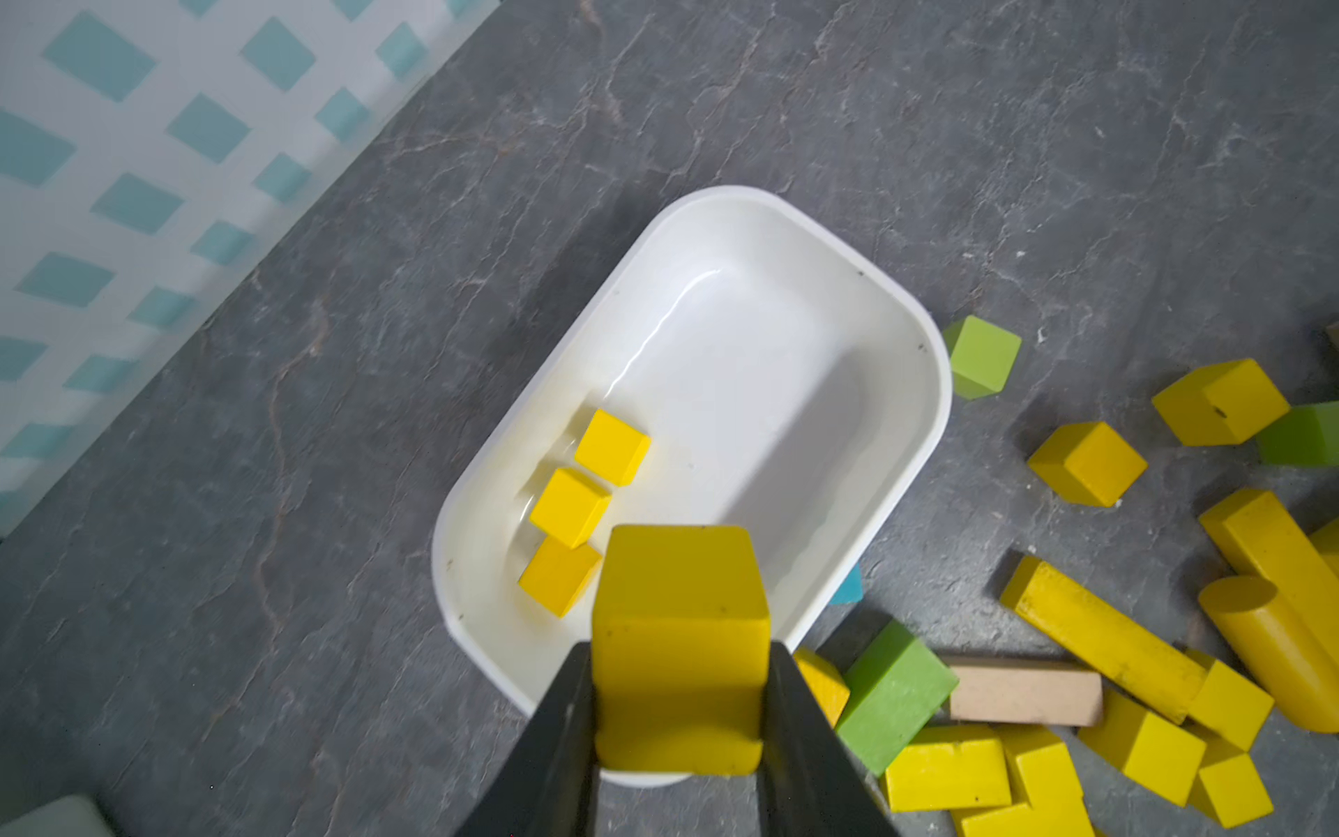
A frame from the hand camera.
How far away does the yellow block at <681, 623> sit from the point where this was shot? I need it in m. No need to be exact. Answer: 0.08 m
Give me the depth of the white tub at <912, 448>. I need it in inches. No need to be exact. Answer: 8 in
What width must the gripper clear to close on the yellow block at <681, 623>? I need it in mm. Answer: 29 mm
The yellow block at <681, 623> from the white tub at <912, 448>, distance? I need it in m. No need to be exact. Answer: 0.17 m
